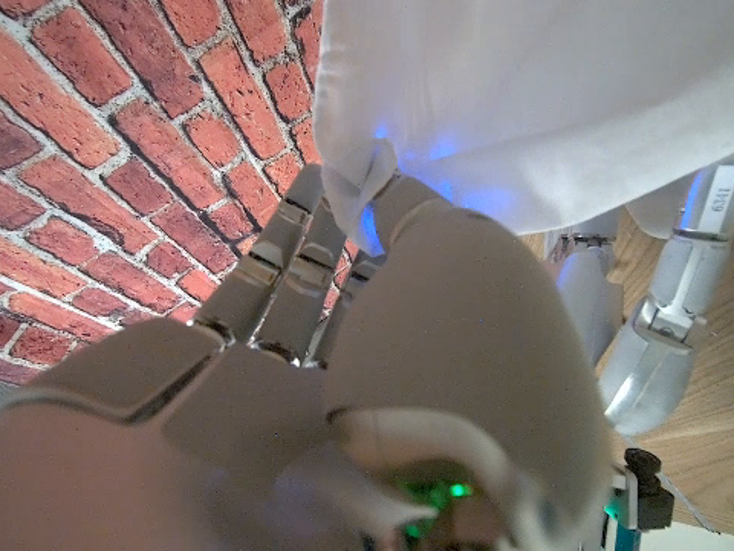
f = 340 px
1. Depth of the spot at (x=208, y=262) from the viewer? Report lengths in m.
0.682 m
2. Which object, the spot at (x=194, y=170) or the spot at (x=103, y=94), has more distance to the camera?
the spot at (x=194, y=170)
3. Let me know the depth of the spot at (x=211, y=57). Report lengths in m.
0.457 m
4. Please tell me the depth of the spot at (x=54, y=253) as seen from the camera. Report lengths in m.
0.511 m
